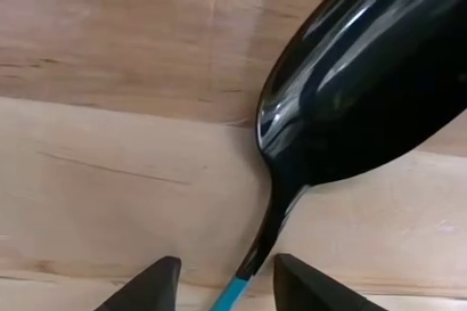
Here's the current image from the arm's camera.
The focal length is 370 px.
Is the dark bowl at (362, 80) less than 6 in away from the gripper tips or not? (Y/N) Y
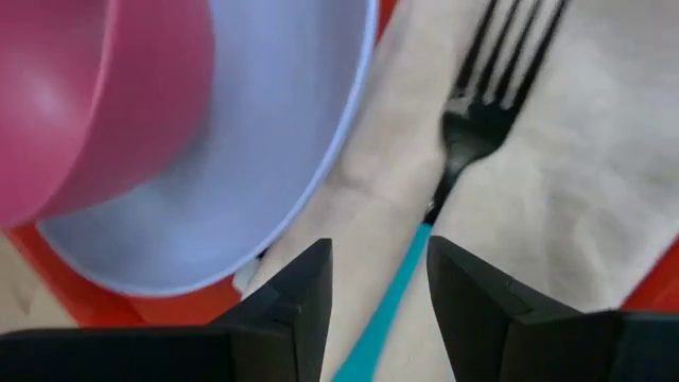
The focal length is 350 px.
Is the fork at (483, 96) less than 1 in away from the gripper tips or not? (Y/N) N
